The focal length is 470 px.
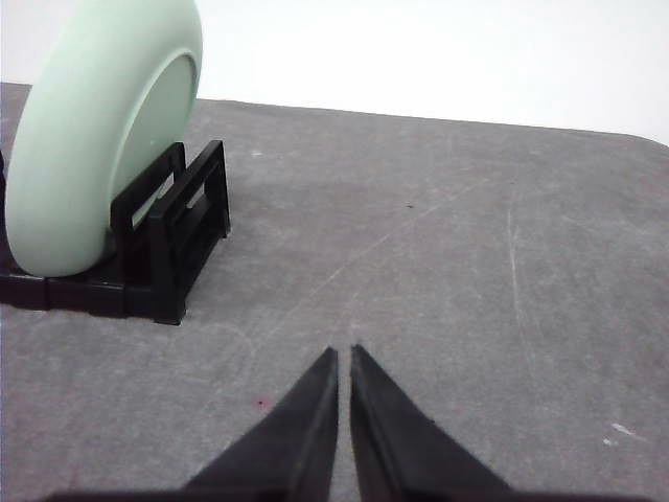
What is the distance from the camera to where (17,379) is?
25.2cm

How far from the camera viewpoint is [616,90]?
0.656 metres

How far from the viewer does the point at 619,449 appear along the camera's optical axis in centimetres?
24.1

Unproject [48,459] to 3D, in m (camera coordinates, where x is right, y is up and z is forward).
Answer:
(-0.134, -0.096, 0.215)

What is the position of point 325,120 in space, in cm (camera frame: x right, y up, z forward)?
(-2.5, 17.6, 64.8)

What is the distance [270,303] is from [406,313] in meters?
0.092

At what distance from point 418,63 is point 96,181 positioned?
0.524 metres

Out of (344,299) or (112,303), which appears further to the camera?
(344,299)

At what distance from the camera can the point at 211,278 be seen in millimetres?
337

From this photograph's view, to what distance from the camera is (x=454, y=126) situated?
665 millimetres

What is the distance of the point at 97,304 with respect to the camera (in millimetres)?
293

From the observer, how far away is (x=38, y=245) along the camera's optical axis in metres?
0.232

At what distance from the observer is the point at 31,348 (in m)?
0.270

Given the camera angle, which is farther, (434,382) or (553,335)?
(553,335)

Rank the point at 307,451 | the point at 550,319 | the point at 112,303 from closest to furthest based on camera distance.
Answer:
the point at 307,451
the point at 112,303
the point at 550,319

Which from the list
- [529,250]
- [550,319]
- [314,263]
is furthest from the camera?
[529,250]

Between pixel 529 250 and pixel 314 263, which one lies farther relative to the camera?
pixel 529 250

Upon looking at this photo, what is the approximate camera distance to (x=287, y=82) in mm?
677

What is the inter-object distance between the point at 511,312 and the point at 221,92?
1.769 feet

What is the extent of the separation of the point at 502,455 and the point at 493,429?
1.5 centimetres

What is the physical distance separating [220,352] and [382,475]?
216 millimetres

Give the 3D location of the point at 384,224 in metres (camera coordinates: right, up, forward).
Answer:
(0.036, 0.022, 0.419)
